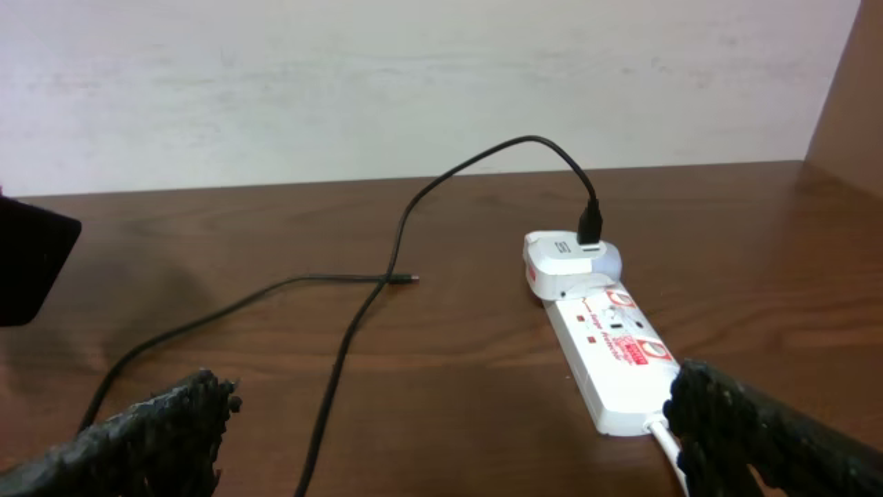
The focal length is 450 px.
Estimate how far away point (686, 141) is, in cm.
61.1
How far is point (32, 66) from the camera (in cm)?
51.3
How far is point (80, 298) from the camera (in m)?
0.408
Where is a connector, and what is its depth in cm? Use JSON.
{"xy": [589, 220], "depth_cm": 34.3}
